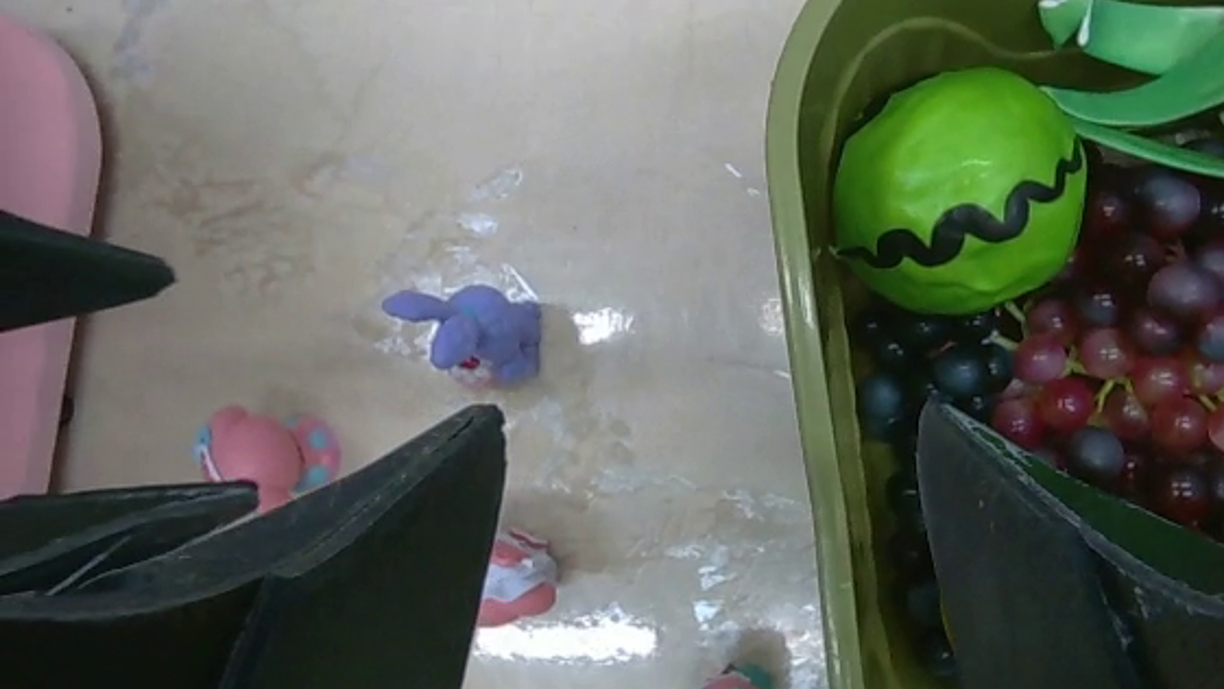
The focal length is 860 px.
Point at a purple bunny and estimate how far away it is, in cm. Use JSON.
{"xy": [470, 328], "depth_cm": 34.2}
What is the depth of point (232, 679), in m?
0.066
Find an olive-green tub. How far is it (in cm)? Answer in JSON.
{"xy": [808, 221], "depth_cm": 23.0}
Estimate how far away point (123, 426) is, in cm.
44.7
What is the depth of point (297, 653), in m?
0.076
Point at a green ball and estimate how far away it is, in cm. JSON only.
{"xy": [961, 188], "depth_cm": 25.1}
